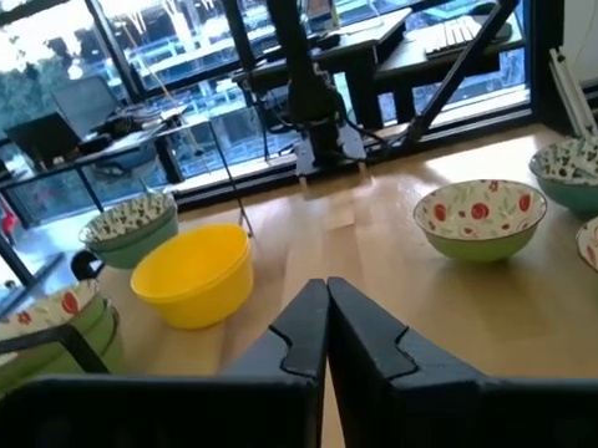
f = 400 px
Query: So how far away from us is point (0, 105) in this picture?
Result: 10.2 feet
Query: Which one is more in the foreground, point (400, 401) or point (491, 335)?
Result: point (400, 401)
Query: How far off is point (193, 159) from whoever took this picture?
Result: 9.1 feet
